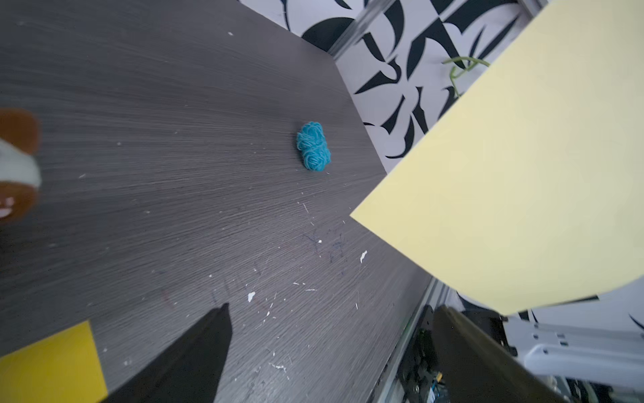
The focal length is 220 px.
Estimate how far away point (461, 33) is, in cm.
59.5
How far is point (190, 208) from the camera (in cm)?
24.6
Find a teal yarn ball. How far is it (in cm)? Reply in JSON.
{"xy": [313, 146], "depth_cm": 40.7}
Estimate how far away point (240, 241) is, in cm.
27.4
